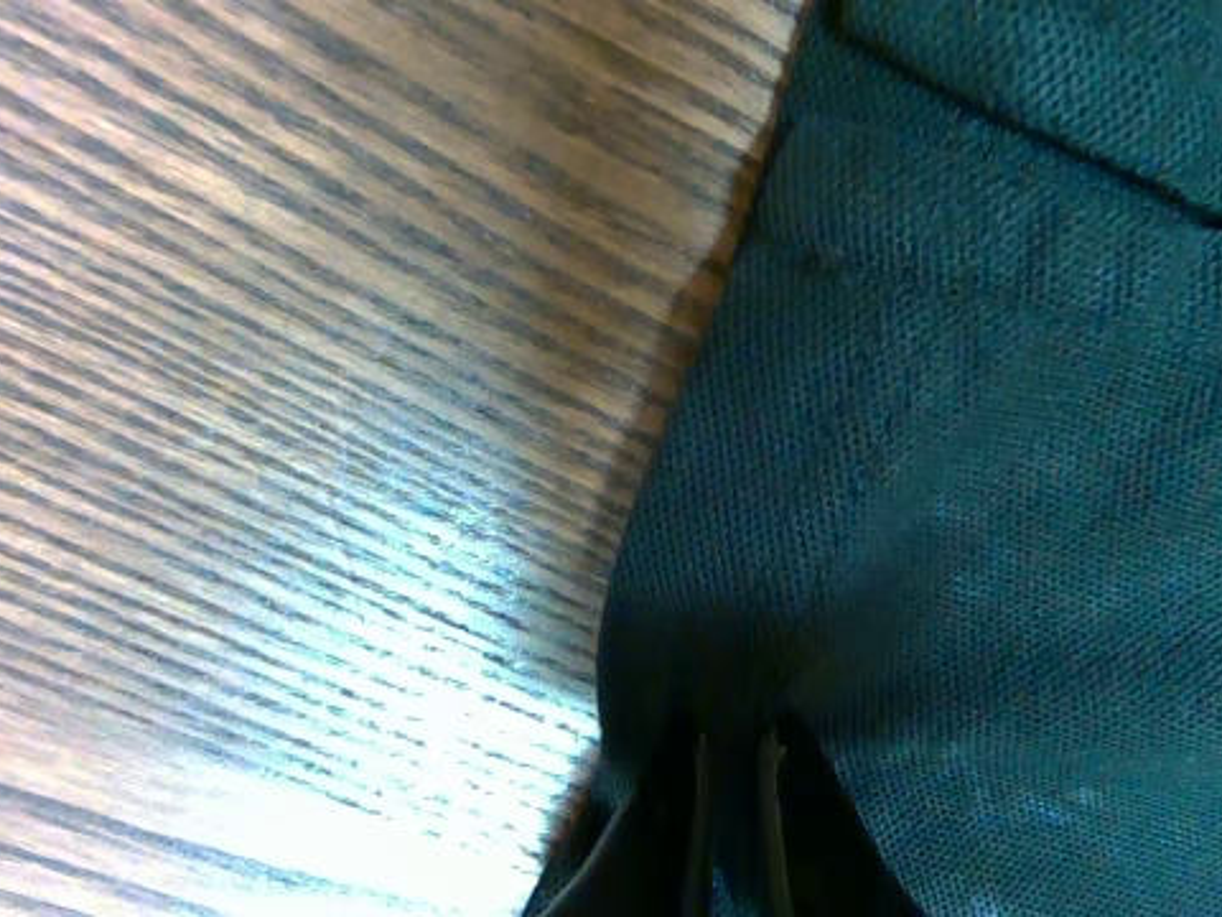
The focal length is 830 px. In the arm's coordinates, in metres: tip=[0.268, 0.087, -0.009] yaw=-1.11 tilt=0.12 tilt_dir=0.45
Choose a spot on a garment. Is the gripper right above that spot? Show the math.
Garment: pixel (1093, 510)
Going straight down, the gripper lands at: (727, 723)
Error right in the image: about 0.041 m
Error up in the image: about 0.028 m
Image right, in the arm's axes = (cos(yaw), sin(yaw)) = (cos(-1.11), sin(-1.11)) = (0.445, -0.896)
Image up, in the arm's axes = (-sin(yaw), cos(yaw)) = (0.896, 0.445)
Move = error right * image right + error up * image up = 0.041 * (0.445, -0.896) + 0.028 * (0.896, 0.445) = (0.043, -0.024) m
Goal = tip + move = (0.268, 0.087) + (0.043, -0.024) = (0.311, 0.063) m
Distance to move = sqrt(0.043^2 + (-0.024)^2) = 0.049 m
Lined up (within 0.02 m)? 0.049 >= 0.02, so no
